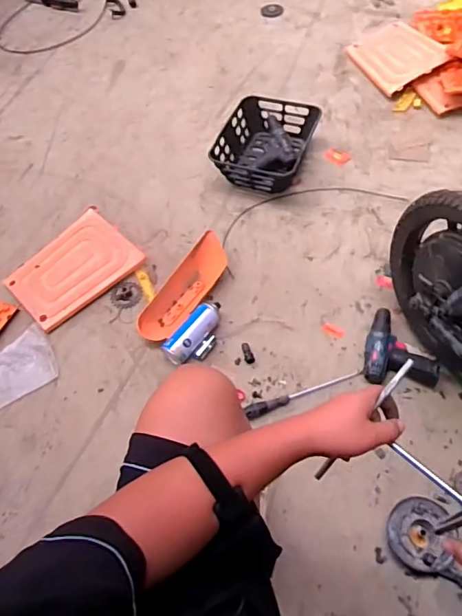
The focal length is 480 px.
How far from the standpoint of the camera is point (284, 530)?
97.7cm

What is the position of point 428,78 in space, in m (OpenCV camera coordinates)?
(0.695, -0.809, 1.697)

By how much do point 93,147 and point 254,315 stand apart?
960 mm

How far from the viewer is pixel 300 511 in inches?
39.21

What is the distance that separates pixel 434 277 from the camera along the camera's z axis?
1.008m

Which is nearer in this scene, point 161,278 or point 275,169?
point 161,278

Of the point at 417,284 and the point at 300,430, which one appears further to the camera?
the point at 417,284

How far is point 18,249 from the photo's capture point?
4.612 feet

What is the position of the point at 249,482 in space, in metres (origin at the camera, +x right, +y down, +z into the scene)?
(0.019, 0.181, 0.500)

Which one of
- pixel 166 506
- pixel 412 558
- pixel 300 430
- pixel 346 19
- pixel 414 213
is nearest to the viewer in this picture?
pixel 166 506

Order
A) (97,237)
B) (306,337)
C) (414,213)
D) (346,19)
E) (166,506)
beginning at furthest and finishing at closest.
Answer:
(346,19)
(97,237)
(306,337)
(414,213)
(166,506)

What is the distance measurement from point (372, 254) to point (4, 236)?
1.068 m

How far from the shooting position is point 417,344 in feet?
3.881

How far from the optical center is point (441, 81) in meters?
1.675

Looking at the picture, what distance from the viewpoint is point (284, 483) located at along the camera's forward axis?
1020mm

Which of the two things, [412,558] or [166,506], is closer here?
[166,506]

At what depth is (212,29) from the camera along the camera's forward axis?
6.548 ft

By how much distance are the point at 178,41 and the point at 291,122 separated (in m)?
0.758

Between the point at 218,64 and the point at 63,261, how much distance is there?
3.532 ft

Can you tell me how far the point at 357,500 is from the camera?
100.3cm

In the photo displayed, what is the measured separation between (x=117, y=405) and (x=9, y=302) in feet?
1.490

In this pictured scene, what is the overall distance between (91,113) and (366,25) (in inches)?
46.90

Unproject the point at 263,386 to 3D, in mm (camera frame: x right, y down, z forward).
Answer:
(78, 185, 1147)
